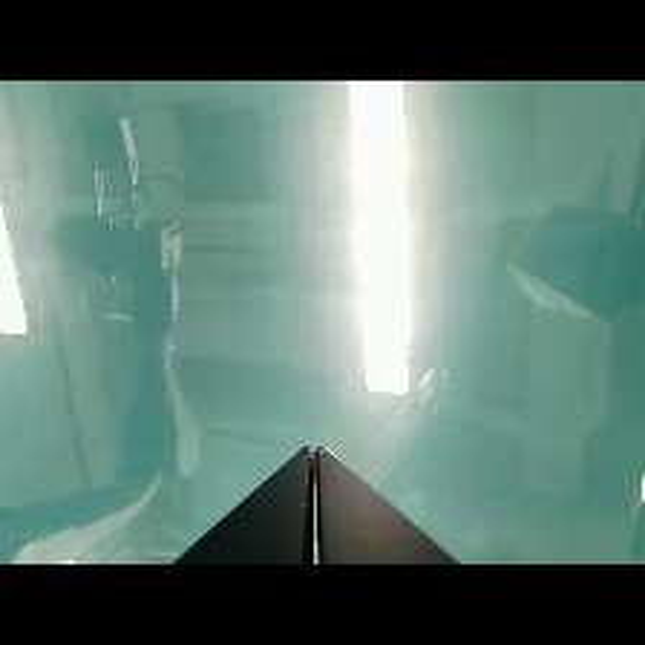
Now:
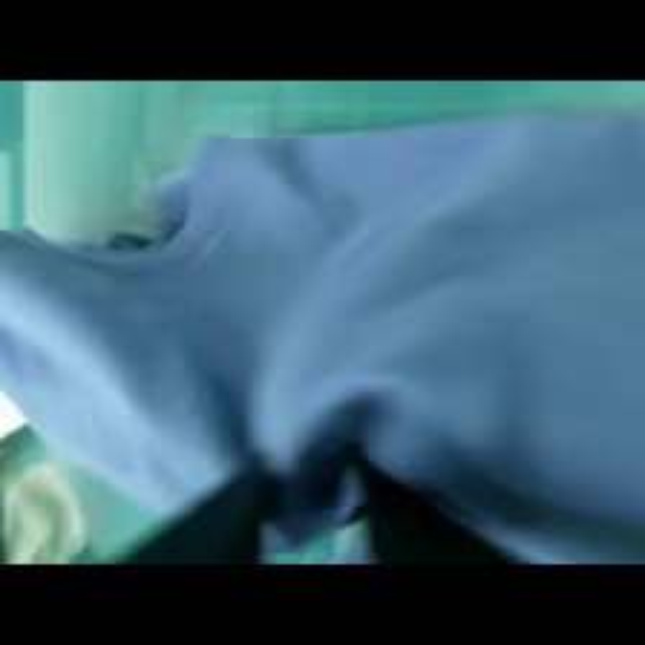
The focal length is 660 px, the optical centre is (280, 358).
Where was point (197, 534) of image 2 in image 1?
on the gripper
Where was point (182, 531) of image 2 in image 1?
on the gripper
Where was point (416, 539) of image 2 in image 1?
on the gripper
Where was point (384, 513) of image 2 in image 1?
on the gripper
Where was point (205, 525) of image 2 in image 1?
on the gripper
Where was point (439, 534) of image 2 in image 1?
on the gripper
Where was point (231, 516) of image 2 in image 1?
on the gripper
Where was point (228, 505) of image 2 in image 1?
on the gripper
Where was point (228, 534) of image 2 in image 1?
on the gripper
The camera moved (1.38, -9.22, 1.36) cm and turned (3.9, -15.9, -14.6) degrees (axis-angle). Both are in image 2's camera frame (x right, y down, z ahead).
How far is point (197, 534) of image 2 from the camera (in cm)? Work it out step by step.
Match in image 1: it moves with the camera, so can't triangulate
Depth by eye ~ 13.8 cm
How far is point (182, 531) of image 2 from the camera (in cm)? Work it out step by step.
Match in image 1: it moves with the camera, so can't triangulate
Depth by eye ~ 14.0 cm
